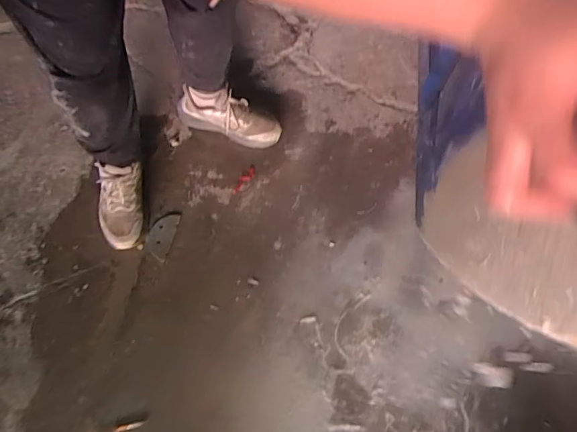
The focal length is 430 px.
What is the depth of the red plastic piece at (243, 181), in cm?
113.0
